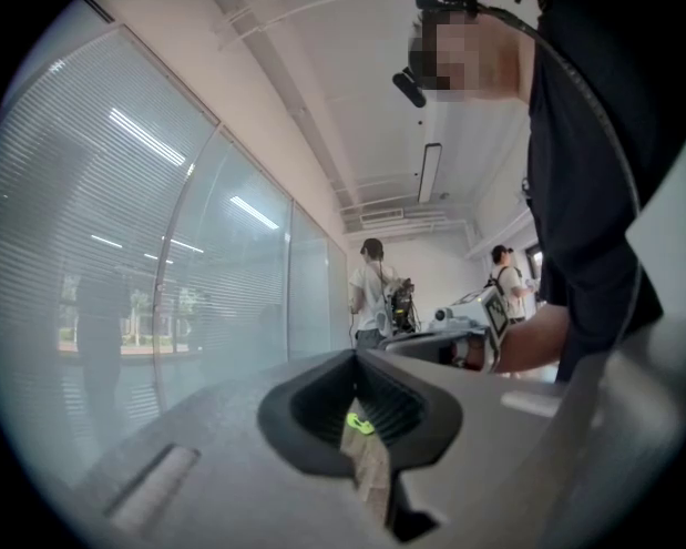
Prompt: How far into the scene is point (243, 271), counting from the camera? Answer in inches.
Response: 42.6

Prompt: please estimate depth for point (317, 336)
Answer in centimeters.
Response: 199.1

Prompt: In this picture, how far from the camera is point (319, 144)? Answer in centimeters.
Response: 230.2

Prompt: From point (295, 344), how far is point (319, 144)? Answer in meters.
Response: 2.917

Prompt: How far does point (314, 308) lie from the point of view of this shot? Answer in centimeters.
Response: 202.2

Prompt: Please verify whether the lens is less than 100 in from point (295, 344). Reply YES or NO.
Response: YES

